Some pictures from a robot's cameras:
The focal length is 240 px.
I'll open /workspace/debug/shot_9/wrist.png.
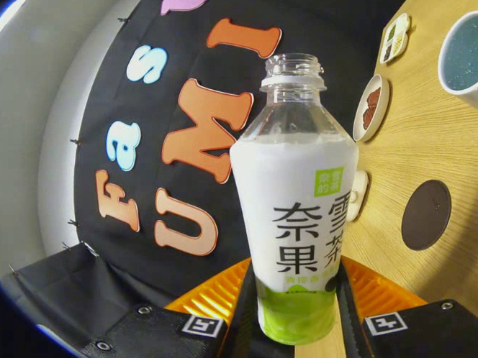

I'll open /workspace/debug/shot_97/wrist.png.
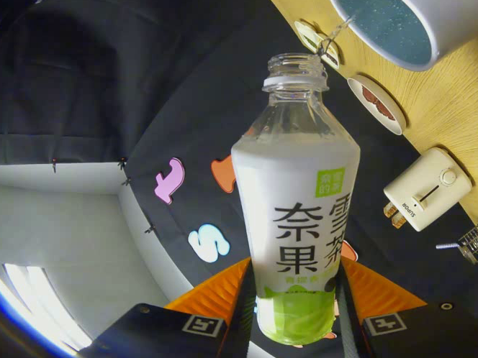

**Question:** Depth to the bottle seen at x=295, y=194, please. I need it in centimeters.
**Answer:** 8.5

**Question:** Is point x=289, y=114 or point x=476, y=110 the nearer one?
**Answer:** point x=289, y=114

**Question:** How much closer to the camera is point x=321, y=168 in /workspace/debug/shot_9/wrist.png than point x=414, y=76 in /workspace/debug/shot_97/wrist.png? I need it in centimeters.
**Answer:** 11.8

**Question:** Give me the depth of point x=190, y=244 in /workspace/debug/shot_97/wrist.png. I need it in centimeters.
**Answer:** 118.7

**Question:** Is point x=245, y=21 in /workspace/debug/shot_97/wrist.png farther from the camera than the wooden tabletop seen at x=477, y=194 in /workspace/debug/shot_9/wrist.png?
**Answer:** yes

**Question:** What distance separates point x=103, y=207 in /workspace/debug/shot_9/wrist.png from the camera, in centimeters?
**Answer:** 107.3

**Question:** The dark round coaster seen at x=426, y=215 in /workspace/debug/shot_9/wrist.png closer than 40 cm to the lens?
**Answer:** yes

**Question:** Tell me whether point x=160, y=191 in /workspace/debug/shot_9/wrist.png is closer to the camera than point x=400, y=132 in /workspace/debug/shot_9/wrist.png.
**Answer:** no

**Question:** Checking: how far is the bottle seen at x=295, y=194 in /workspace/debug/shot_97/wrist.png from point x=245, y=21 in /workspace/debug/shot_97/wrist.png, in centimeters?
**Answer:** 117.6

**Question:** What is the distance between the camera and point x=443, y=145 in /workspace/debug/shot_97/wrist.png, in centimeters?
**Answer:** 26.3

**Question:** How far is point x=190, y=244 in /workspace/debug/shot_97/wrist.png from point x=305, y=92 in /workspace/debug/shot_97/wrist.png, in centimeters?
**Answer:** 121.8

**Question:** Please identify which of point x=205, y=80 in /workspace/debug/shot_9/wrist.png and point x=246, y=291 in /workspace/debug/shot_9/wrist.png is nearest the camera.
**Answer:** point x=246, y=291 in /workspace/debug/shot_9/wrist.png

